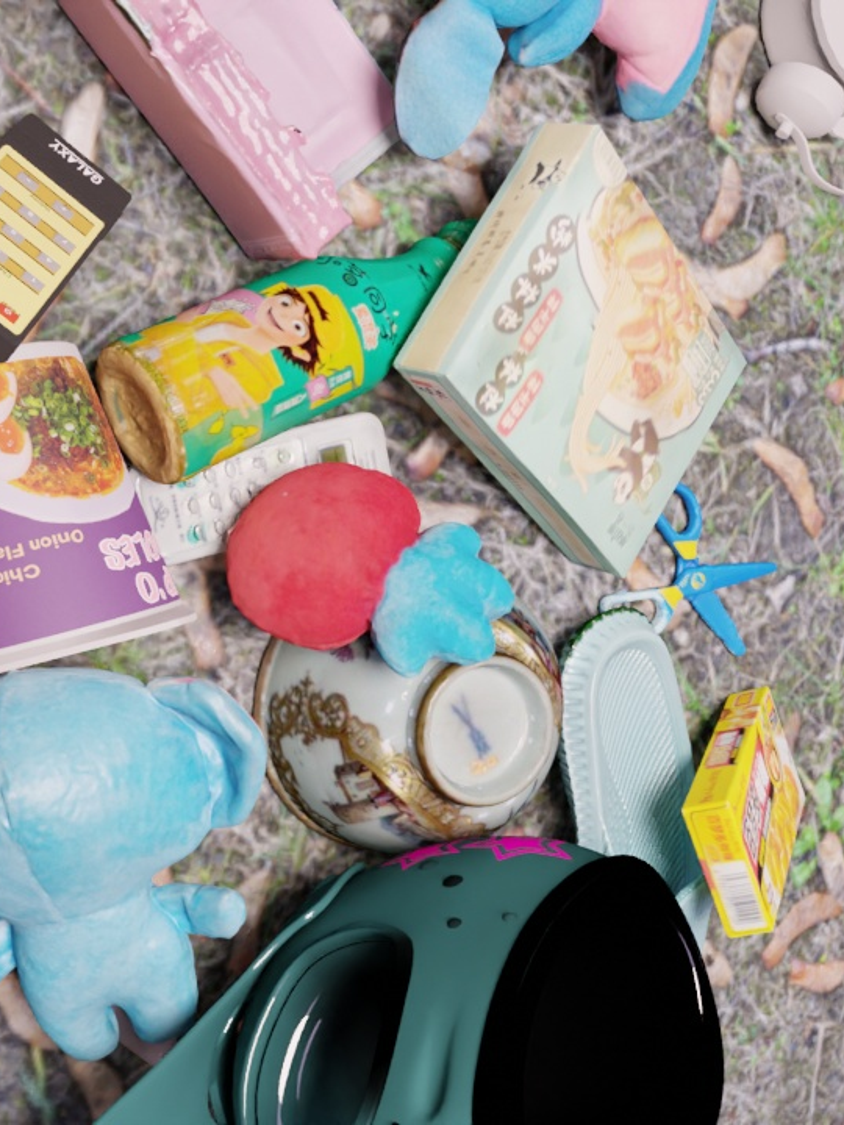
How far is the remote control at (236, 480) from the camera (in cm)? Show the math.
Edge pixels: (149, 523), (387, 450)
True span across the line of sight ≈ 11.9 cm
Apparent span = √((387 − 149)² + (523 − 450)²) = 249 px
Focal length ≈ 1430 px
Depth = focal length × true span / apparent span = 1430 × 11.9 / 249 = 68.3 cm
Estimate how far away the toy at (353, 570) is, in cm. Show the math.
Edge pixels: (232, 530), (512, 608)
True span across the line of sight ≈ 13.2 cm
Apparent span = √((512 − 232)² + (608 − 530)²) = 291 px
Depth = focal length × true span / apparent span = 1430 × 13.2 / 291 = 64.9 cm
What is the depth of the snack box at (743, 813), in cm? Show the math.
Edge pixels: (768, 687), (732, 937)
True span across the line of sight ≈ 13.7 cm
Apparent span = √((768 − 732)² + (937 − 687)²) = 253 px
Depth = focal length × true span / apparent span = 1430 × 13.7 / 253 = 77.4 cm
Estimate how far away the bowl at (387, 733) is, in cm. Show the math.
Edge pixels: (252, 716), (560, 716)
True span across the line of sight ≈ 15.0 cm
Apparent span = 560 − 252 = 308 px
Depth = focal length × true span / apparent span = 1430 × 15.0 / 308 = 69.6 cm
